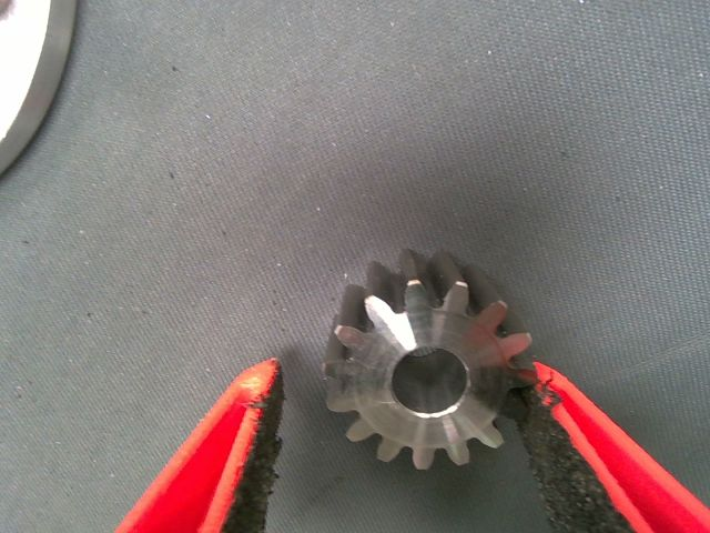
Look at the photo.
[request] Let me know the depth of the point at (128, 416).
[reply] 12 centimeters
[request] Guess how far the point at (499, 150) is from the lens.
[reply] 10 centimeters
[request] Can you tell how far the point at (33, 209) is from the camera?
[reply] 10 centimeters
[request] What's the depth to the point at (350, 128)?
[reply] 10 centimeters
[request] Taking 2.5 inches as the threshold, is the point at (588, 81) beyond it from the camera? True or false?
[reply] true
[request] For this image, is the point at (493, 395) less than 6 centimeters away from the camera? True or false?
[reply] false
